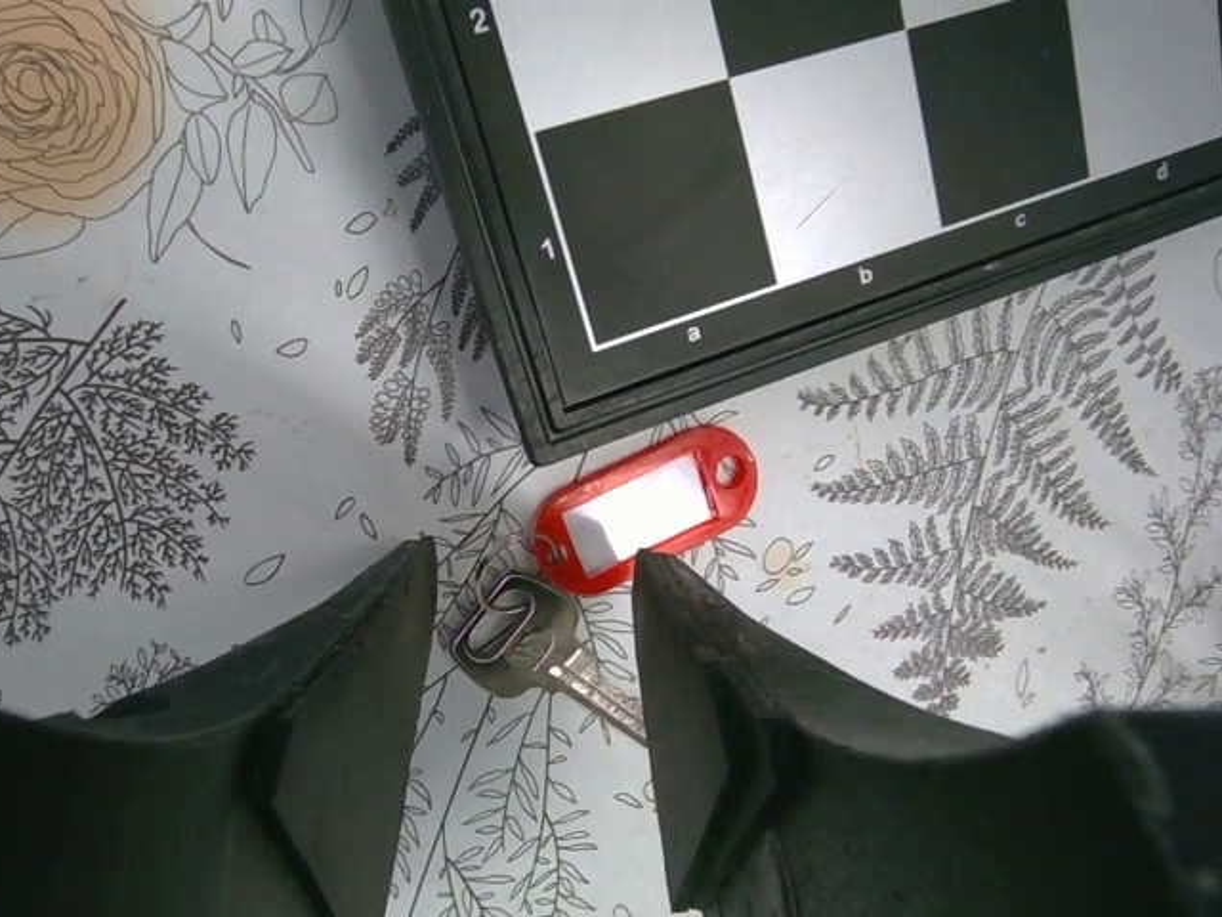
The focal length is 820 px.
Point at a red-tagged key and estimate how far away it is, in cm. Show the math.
Location: (669, 497)
Edge pixels: (538, 562), (753, 454)
Size in pixels = sqrt((753 - 538)^2 + (562 - 454)^2) = 241 px
Physical size ≈ 4.9 cm
Distance = focal length * physical size / size in pixels = 820 * 4.9 / 241 = 16.7 cm
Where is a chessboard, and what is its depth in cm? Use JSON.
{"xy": [758, 180], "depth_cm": 14.0}
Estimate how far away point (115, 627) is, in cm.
14.2
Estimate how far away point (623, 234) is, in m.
0.135
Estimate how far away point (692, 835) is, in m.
0.092
